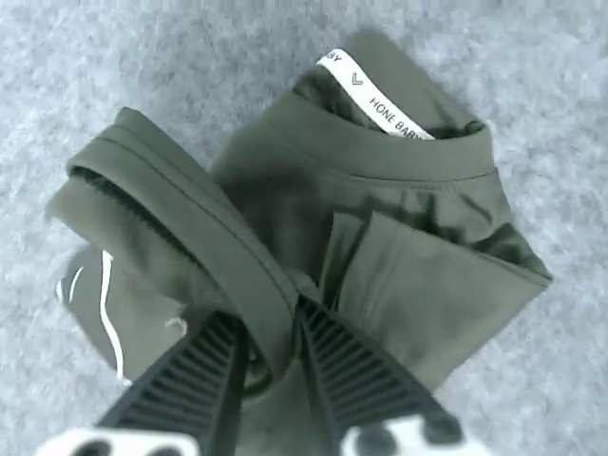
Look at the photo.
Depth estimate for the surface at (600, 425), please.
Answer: The surface at (600, 425) lies at roughly 0.204m from the camera.
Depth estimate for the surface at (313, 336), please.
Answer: The surface at (313, 336) lies at roughly 0.107m from the camera.
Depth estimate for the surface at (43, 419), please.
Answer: The surface at (43, 419) lies at roughly 0.214m from the camera.
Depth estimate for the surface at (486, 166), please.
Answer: The surface at (486, 166) lies at roughly 0.168m from the camera.
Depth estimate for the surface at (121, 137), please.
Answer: The surface at (121, 137) lies at roughly 0.108m from the camera.
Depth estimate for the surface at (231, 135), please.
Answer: The surface at (231, 135) lies at roughly 0.193m from the camera.
